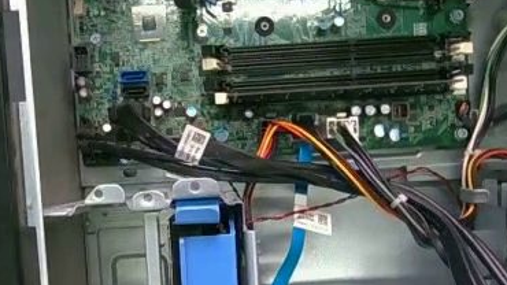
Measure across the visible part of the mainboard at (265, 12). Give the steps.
Real size ≈ 24.3 cm
Endpoints: (71, 12), (466, 12)
Size in pixels = 466 - 71 = 395 px
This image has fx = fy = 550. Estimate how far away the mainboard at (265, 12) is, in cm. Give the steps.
Distance = focal length × real size / size in pixels = 550 × 24.3 / 395 = 33.8 cm
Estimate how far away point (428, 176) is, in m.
0.35
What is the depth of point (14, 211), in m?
0.19
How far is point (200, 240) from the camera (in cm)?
20.5
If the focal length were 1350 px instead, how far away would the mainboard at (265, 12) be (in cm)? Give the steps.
Distance = focal length × real size / size in pixels = 1350 × 24.3 / 395 = 83.1 cm
